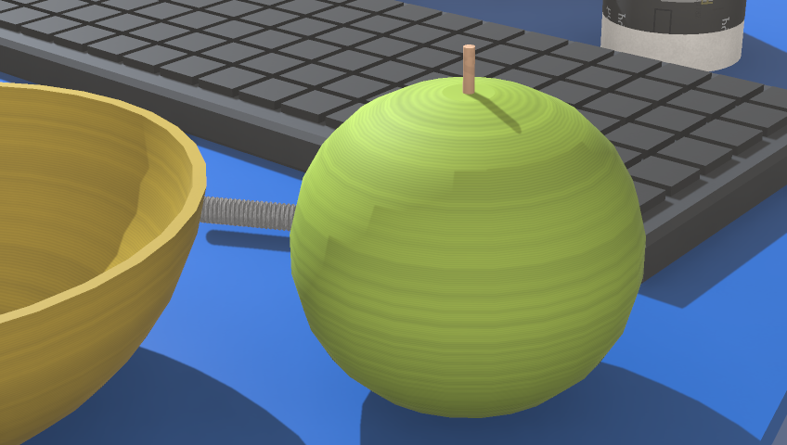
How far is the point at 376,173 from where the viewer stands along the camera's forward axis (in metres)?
0.299

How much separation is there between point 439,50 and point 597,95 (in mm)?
69

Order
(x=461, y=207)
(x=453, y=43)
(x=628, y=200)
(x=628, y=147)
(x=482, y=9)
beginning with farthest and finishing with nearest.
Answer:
(x=482, y=9), (x=453, y=43), (x=628, y=147), (x=628, y=200), (x=461, y=207)

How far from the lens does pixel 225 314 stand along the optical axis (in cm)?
37.6

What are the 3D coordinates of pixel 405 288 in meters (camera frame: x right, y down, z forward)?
(0.002, 0.013, 0.293)

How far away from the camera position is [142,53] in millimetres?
514

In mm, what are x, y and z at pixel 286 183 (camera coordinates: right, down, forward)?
(-33, -12, 452)

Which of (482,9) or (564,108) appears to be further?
(482,9)

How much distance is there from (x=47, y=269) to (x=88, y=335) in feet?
0.308

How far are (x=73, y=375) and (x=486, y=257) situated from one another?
0.274 ft

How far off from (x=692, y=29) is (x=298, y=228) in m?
0.263

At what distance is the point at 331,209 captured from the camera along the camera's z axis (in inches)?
11.94

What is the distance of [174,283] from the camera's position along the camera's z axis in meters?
0.311

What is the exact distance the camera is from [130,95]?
19.71 inches

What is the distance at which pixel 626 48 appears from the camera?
0.546 metres

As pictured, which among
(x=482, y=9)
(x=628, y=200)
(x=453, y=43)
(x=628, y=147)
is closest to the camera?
(x=628, y=200)

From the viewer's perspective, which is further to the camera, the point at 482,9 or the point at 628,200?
the point at 482,9

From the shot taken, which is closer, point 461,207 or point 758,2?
point 461,207

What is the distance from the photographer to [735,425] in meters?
0.326

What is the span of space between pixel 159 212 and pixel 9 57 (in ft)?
0.712

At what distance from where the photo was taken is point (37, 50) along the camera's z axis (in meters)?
0.529

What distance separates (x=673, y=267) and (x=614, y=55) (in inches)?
5.14

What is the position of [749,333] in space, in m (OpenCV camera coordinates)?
(0.088, 0.027, 0.364)
